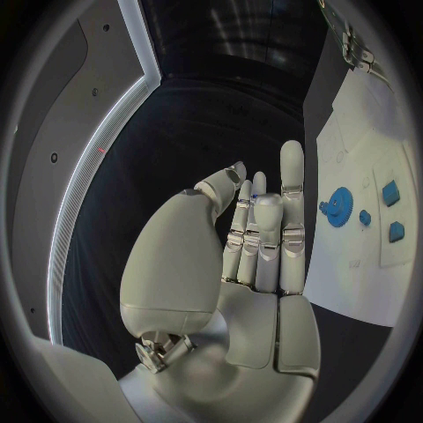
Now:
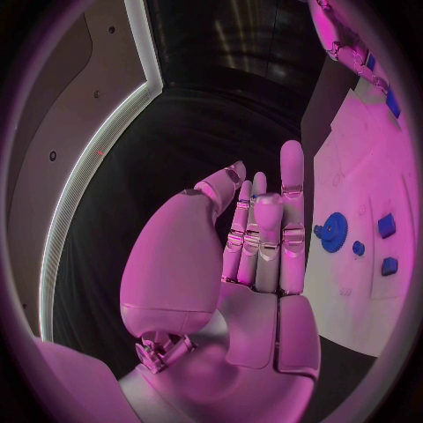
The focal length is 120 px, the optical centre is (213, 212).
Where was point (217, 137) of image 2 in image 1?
[218, 124]
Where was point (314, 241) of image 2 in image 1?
[320, 218]
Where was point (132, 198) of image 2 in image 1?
[136, 191]
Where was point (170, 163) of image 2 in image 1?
[172, 153]
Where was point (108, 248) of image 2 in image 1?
[114, 242]
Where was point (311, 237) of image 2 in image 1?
[317, 214]
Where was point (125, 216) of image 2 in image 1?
[129, 209]
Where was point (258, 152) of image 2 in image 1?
[260, 136]
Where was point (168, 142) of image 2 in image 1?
[170, 132]
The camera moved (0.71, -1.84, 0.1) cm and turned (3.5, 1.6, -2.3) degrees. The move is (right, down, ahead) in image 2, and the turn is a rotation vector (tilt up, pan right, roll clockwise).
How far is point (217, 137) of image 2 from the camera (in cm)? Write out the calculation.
In image 1: (218, 124)
Lens distortion: too large to triangulate
Depth ≈ 71.2 cm
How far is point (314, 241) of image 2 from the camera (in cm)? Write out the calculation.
In image 1: (320, 218)
Lens distortion: too large to triangulate
Depth ≈ 22.4 cm
